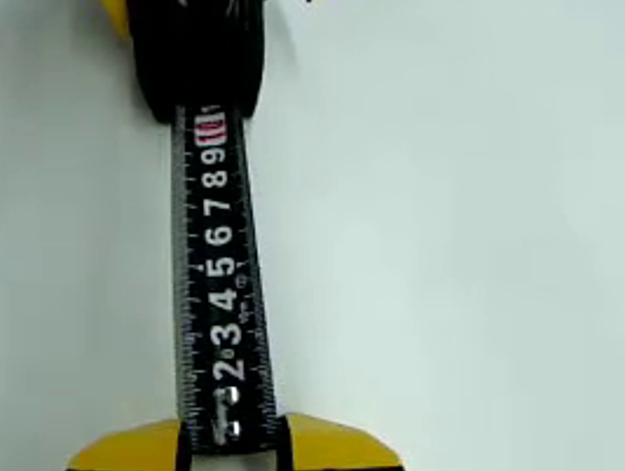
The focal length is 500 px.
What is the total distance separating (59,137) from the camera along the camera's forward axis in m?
0.168

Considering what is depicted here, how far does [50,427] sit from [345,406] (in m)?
0.086

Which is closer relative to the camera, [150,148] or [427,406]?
[427,406]

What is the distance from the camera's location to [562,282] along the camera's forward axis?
0.524 ft

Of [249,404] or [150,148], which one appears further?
[150,148]

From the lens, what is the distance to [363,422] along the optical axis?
0.134 metres

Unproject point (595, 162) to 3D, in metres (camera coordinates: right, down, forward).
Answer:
(0.122, -0.027, 0.186)

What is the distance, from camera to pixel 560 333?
15.1cm

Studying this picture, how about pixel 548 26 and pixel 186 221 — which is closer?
pixel 186 221

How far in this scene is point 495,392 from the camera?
141mm

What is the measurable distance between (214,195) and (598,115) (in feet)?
0.583

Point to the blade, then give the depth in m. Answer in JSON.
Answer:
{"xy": [218, 265], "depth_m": 0.135}

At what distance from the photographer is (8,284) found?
0.459 feet

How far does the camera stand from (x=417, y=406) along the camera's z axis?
0.138 meters

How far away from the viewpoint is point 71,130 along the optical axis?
0.170 metres

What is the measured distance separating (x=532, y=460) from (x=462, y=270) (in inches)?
2.63

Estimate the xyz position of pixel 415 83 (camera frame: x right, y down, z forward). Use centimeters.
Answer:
(4.4, -6.1, 19.5)
